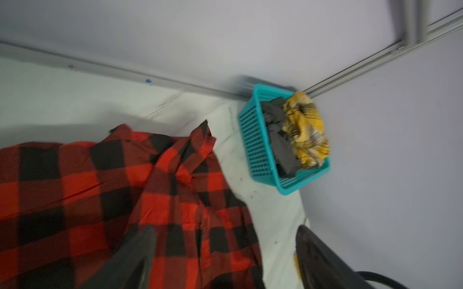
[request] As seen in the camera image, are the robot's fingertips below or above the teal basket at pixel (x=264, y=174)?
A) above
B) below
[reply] B
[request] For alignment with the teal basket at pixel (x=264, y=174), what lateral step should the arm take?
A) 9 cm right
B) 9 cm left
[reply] A
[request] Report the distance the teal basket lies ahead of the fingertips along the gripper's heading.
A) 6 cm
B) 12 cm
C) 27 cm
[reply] C
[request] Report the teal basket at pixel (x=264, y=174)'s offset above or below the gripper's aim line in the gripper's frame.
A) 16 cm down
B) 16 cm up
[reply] A
